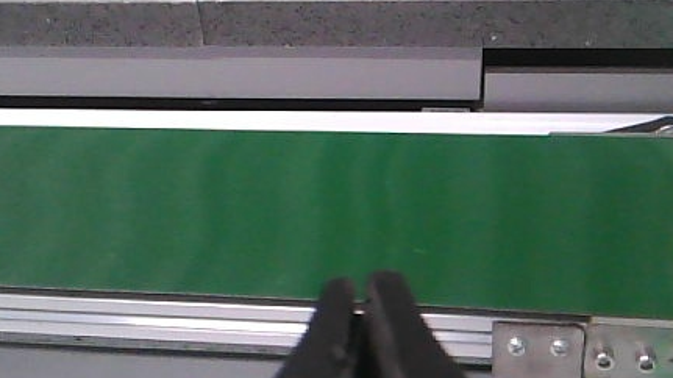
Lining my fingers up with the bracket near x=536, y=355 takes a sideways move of 2.5 in right.
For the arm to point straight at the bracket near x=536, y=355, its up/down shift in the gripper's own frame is 4.5 in down.
